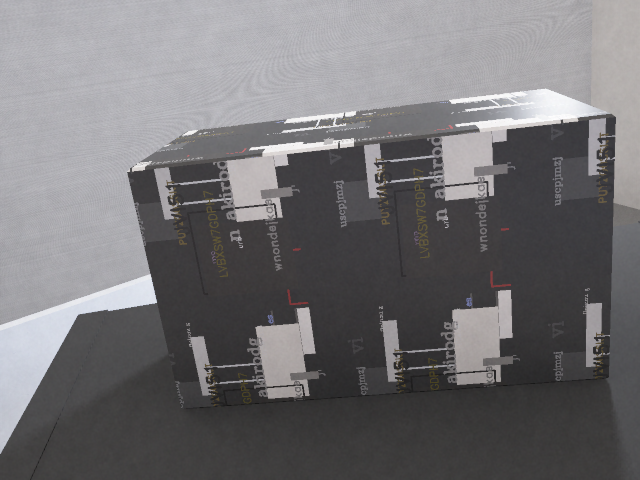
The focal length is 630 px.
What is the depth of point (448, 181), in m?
0.16
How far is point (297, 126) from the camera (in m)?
0.20
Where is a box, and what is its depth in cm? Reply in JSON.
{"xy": [384, 250], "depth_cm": 16.9}
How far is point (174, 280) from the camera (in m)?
0.18
